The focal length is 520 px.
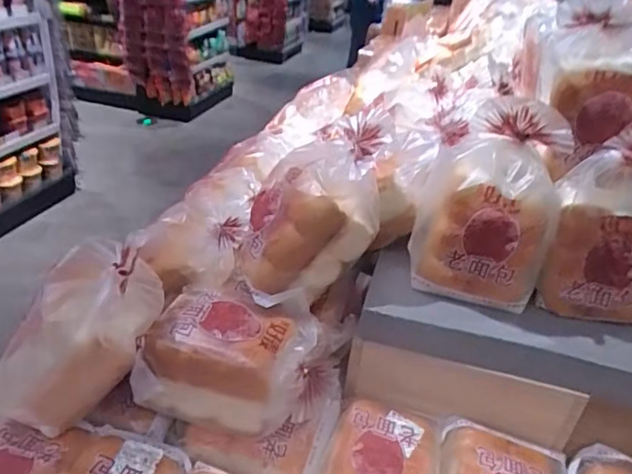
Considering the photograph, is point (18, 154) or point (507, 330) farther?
point (18, 154)

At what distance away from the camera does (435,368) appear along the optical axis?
67.3cm

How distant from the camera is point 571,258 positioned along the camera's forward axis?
0.646m

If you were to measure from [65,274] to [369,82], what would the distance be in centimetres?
82.5

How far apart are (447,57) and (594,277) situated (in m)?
0.604

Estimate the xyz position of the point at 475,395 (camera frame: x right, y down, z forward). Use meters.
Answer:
(0.208, 0.207, 0.674)

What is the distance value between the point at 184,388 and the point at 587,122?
59.7cm

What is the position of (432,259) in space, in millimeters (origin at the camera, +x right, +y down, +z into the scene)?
(154, 30, 682)

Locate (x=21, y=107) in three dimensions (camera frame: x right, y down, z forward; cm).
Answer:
(-126.5, -55.9, 221.6)

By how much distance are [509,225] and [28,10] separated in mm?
2029

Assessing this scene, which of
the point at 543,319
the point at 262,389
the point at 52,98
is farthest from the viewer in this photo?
the point at 52,98

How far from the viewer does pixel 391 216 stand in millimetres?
743

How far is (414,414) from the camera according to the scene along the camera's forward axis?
70.6cm

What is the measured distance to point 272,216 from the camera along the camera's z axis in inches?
25.27

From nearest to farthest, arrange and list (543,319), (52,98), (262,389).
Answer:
(262,389)
(543,319)
(52,98)

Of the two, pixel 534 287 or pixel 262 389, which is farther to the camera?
pixel 534 287

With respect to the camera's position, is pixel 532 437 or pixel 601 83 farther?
pixel 532 437

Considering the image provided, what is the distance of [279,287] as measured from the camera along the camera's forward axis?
0.662 meters

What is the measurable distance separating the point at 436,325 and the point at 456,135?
10.20 inches

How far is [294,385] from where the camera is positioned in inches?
24.53

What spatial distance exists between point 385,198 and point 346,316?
0.575 ft

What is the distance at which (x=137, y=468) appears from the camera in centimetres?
59.1

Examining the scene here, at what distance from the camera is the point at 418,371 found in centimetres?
68.0
